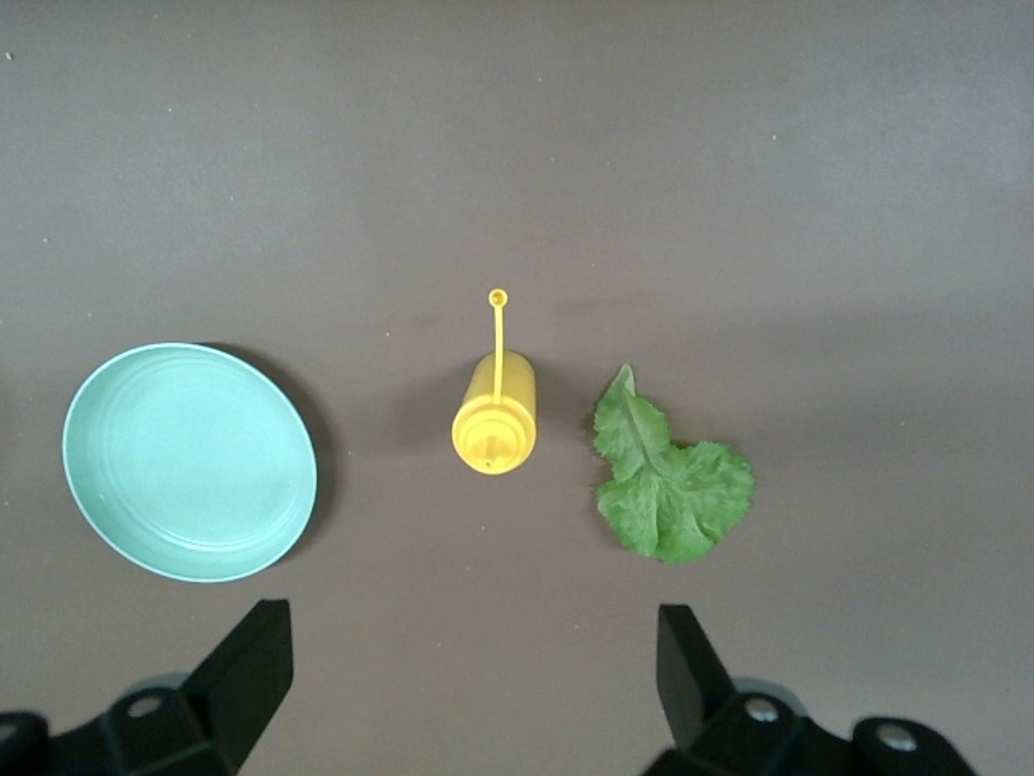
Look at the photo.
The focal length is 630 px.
[request] If a flashlight at the yellow squeeze bottle near (493, 427) were aimed straight at the green lettuce leaf, which way across the photo would its beam point, left or right?
[reply] Right
[request] If the mint-green plate near (191, 459) were dragged vertically to the bottom of the photo, would the bottom-left quarter contain it?
[reply] Yes
[request] An instruction says 'move ___ from the green lettuce leaf to reach the yellow squeeze bottle near (493, 427)' in the camera's view. Which word would make it wrong, left or right?
[reply] Right
[request] If they were matching objects, which would take up fewer pixels in this wrist-camera shot, the green lettuce leaf or the yellow squeeze bottle near (493, 427)?
[reply] The green lettuce leaf
